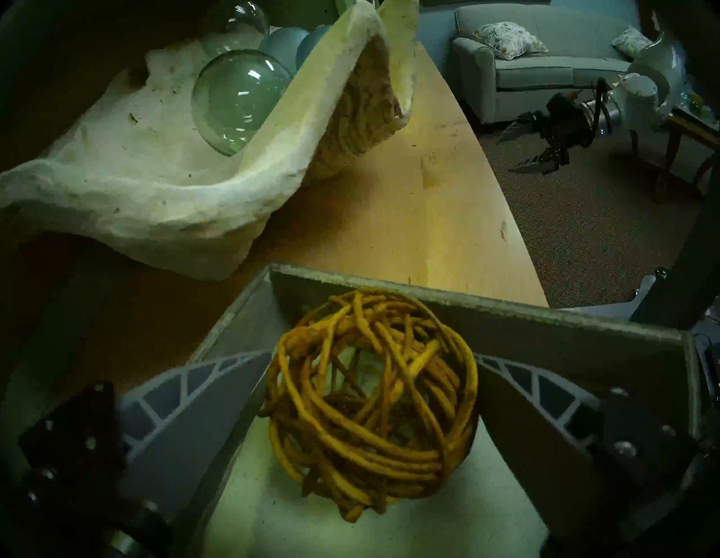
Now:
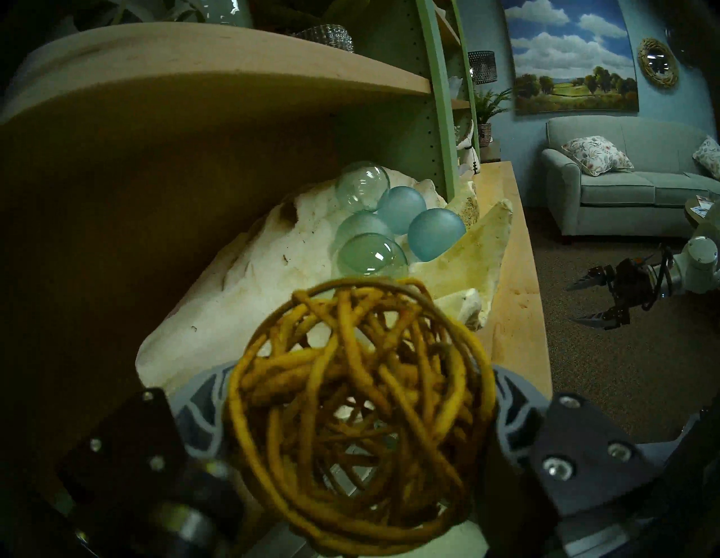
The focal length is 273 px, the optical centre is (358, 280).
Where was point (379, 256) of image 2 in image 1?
[256, 74]
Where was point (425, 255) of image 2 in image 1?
hidden
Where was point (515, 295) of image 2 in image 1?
[441, 128]
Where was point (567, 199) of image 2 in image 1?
[483, 86]
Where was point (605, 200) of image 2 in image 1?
[522, 82]
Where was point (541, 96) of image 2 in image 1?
out of view
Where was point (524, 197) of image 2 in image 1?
hidden
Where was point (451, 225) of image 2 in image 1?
hidden
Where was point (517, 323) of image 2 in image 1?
[448, 150]
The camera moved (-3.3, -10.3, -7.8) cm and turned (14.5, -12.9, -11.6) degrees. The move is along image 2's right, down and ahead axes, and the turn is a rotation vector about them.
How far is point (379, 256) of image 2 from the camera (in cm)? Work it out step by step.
Match in image 1: (256, 74)
Lens distortion: too large to triangulate
Depth: about 35.5 cm
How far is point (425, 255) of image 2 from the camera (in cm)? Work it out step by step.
Match in image 1: hidden, so can't triangulate
Depth: about 40.8 cm
